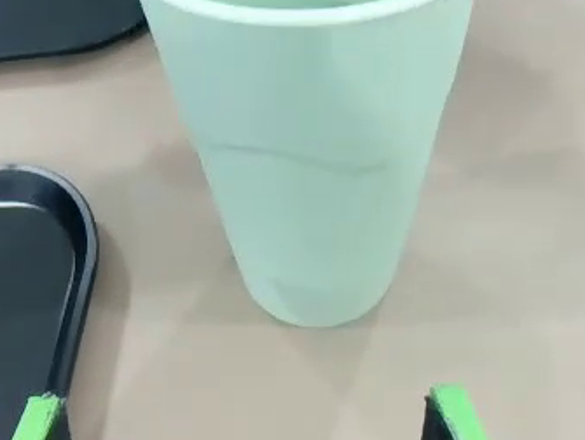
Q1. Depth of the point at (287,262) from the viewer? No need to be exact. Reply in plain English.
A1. Roughly 21 centimetres.

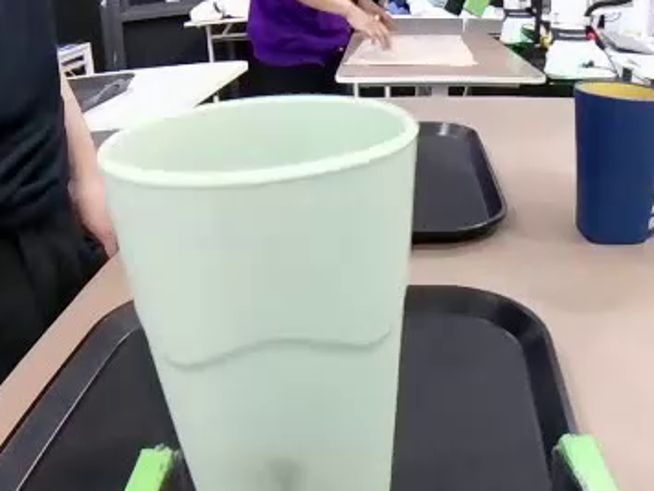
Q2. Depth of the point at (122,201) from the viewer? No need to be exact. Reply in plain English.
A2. Roughly 15 centimetres.

